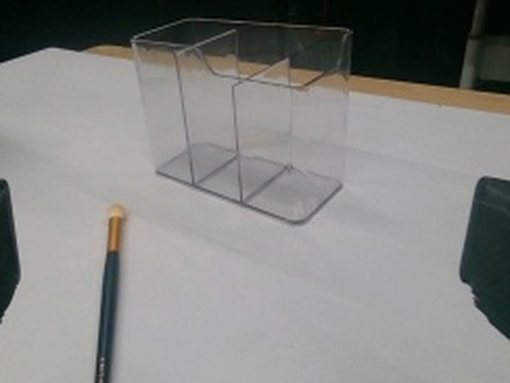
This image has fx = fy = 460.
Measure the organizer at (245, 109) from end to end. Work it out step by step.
Real size ≈ 13.4 cm
Edges: (144, 114), (345, 126)
Size in pixels = sqrt((345 - 144)^2 + (126 - 114)^2) = 201 px
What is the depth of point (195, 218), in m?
0.288
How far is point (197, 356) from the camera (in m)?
0.197
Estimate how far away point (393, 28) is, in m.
1.614
